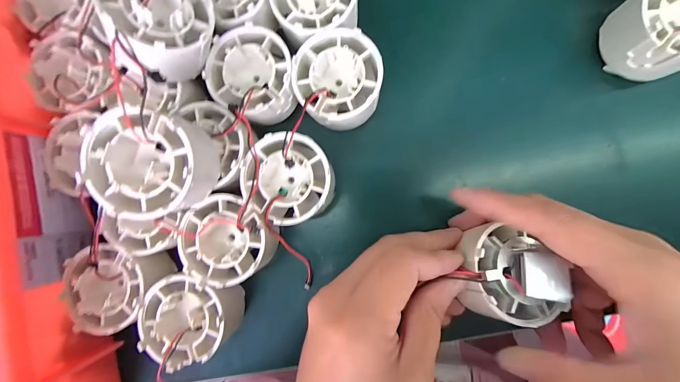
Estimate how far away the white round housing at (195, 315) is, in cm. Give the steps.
Opposite edges: (137, 317), (243, 317)
Physical size ≈ 6.4 cm
Size in pixels = 243 - 137 = 106 px
Focal length ≈ 290 px
Distance = focal length * physical size / size in pixels = 290 * 6.4 / 106 = 17.5 cm
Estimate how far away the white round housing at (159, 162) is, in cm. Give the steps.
Opposite edges: (80, 163), (219, 163)
Physical size ≈ 7.3 cm
Size in pixels = 219 - 80 = 139 px
Distance = focal length * physical size / size in pixels = 290 * 7.3 / 139 = 15.2 cm
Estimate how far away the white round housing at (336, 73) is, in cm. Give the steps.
Opposite edges: (339, 27), (339, 131)
Physical size ≈ 6.3 cm
Size in pixels = 131 - 27 = 104 px
Distance = focal length * physical size / size in pixels = 290 * 6.3 / 104 = 17.6 cm
